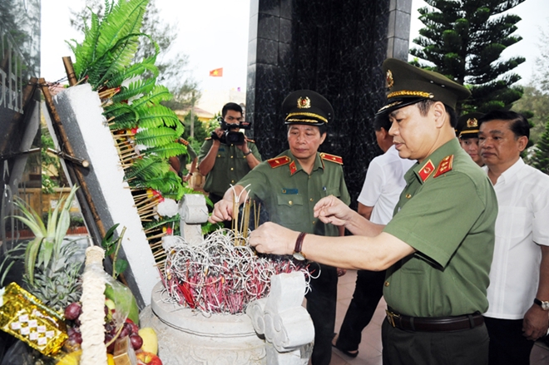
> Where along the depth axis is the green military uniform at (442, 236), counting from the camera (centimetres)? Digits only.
145.0
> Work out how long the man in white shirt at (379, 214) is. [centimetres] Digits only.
141.8
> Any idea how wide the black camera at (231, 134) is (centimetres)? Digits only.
14.5
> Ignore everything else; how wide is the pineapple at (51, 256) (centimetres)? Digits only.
15.0
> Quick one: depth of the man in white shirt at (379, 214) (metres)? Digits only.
2.950
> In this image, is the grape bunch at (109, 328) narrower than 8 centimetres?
No.
